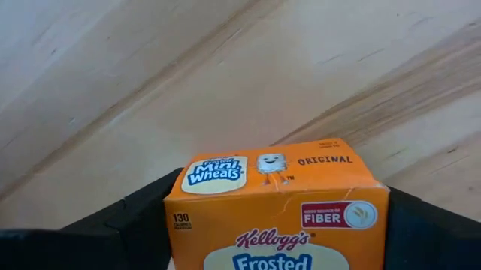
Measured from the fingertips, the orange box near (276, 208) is 3.5 centimetres away.
